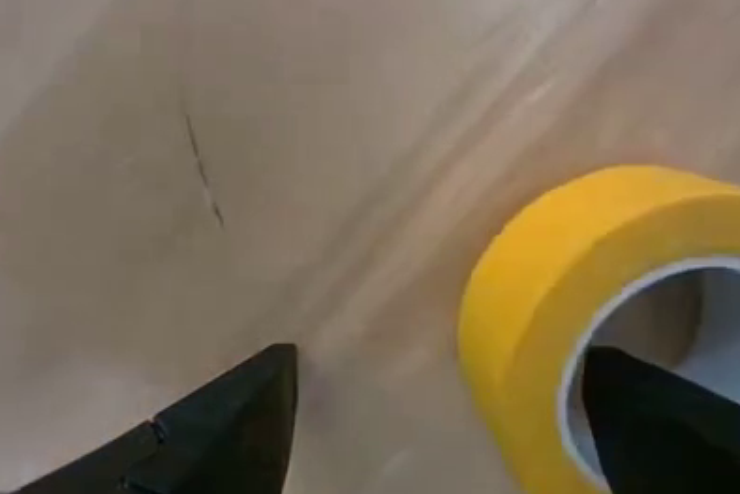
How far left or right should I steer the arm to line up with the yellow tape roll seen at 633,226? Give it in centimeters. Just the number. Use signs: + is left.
-2.6

